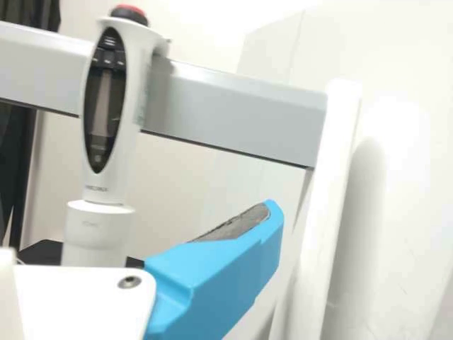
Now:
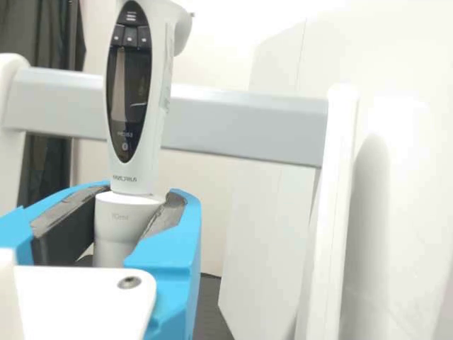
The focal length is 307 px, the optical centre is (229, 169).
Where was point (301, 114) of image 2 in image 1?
[297, 107]
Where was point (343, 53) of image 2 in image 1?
[343, 47]
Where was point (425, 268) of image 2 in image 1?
[416, 288]
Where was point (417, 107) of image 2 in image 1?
[422, 111]
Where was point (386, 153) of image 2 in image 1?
[382, 159]
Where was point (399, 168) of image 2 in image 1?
[396, 176]
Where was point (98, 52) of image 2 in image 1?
[73, 23]
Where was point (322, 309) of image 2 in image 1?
[302, 327]
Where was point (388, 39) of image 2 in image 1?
[395, 35]
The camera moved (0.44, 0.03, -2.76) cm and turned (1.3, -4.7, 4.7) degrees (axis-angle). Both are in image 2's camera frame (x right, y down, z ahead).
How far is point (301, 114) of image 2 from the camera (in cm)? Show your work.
Match in image 1: (297, 107)
Lens distortion: small
With the camera's turn undone = (297, 107) rotated by (-1.3, 4.7, -4.7) degrees = (318, 106)
Shift in x = 318 - 301 = 17 px
Pixels from centre = 318 - 229 = 89 px
Depth = (focal length × move right - pixels from centre × move ahead) / shift = (307 × 0.44 - 89 × (-2.76)) / 17 = (135.08 - (-245.64)) / 17 = 380.72 / 17 = 22.4 cm
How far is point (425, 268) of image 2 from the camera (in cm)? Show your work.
Match in image 1: (416, 288)
Lens distortion: small
With the camera's turn undone = (416, 288) rotated by (-1.3, 4.7, -4.7) degrees = (465, 285)
Shift in x = 465 - 425 = 40 px
Pixels from centre = 465 - 229 = 236 px
Depth = (focal length × move right - pixels from centre × move ahead) / shift = (307 × 0.44 - 236 × (-2.76)) / 40 = (135.08 - (-651.36)) / 40 = 786.44 / 40 = 19.7 cm
